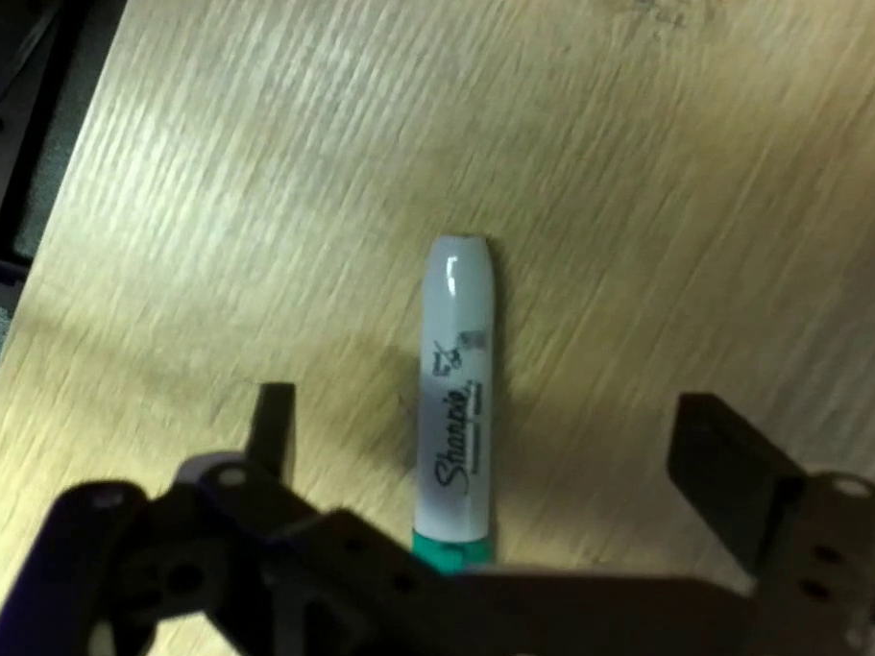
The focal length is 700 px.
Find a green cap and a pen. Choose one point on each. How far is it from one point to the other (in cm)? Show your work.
Green cap: at (449, 553), depth ≈ 20.5 cm
Pen: at (458, 284), depth ≈ 19.3 cm
Difference across the image ≈ 7.7 cm
Depth difference = 20.5 - 19.3 = 1.2 cm
Total distance = √(difference across the image² + depth difference²) = √(7.7² + 1.2²) = 7.8 cm
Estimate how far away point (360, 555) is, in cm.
8.9
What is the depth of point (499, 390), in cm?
20.8
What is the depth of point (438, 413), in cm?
20.2
